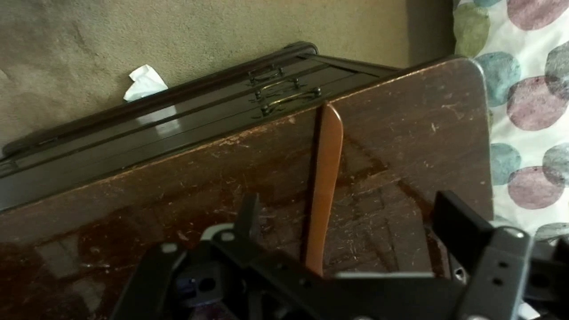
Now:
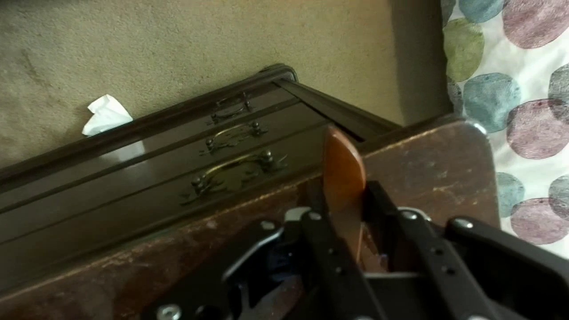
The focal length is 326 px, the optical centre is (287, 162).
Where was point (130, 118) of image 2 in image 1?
[165, 87]
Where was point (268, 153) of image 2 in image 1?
[318, 89]
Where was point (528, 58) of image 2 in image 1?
[528, 38]
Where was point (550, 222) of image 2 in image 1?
[543, 188]
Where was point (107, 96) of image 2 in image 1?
[147, 66]
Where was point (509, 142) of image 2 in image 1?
[509, 115]
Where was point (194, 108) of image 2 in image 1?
[226, 78]
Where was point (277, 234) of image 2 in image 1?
on the gripper
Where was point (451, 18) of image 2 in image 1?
[461, 3]
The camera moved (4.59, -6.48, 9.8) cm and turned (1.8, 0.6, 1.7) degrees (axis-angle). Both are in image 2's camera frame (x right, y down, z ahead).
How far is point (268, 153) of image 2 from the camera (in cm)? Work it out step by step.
Match in image 1: (318, 89)
Lens distortion: small
With the camera's turn undone = (318, 89) rotated by (-1.8, -0.6, -1.7) degrees = (312, 99)
Shift in y = 99 − 153 = -54 px
Pixels from centre = 99 − 162 = -63 px
Depth = (focal length × move down − pixels from centre × move ahead) / shift = (326 × (-6.48) − (-63) × 9.8) / (-54) = (-2112.48 − (-617.4)) / (-54) = -1495.08 / (-54) = 27.7 cm
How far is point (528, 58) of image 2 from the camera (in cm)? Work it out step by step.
Match in image 1: (528, 38)
Lens distortion: small
With the camera's turn undone = (528, 38) rotated by (-1.8, -0.6, -1.7) degrees = (516, 44)
Shift in y = 44 − 58 = -14 px
Pixels from centre = 44 − 162 = -118 px
Depth = (focal length × move down − pixels from centre × move ahead) / shift = (326 × (-6.48) − (-118) × 9.8) / (-14) = (-2112.48 − (-1156.4)) / (-14) = -956.08 / (-14) = 68.3 cm
